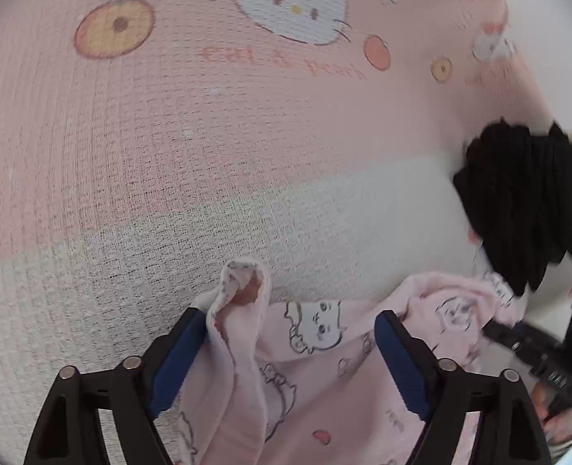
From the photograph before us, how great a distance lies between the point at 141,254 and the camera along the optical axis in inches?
4.58

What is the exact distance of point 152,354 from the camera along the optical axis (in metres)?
0.068

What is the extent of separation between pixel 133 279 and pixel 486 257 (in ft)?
1.346

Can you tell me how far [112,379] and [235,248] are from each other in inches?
3.93

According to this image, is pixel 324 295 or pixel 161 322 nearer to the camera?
pixel 161 322

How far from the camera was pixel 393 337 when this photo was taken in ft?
0.272

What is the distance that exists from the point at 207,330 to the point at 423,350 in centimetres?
8.9

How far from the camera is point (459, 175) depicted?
0.298 meters

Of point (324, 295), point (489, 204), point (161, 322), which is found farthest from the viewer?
point (489, 204)

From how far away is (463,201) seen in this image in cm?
29.0

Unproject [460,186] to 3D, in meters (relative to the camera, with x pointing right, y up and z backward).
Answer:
(0.250, 0.067, -0.294)

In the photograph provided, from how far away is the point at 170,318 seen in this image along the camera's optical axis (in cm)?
11.3

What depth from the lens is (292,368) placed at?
12.6cm

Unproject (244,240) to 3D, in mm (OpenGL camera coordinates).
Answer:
(-24, -4, -146)

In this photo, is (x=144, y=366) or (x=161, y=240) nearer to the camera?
(x=144, y=366)

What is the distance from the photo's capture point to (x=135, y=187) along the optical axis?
0.405 ft

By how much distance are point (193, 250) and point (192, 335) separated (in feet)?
0.175
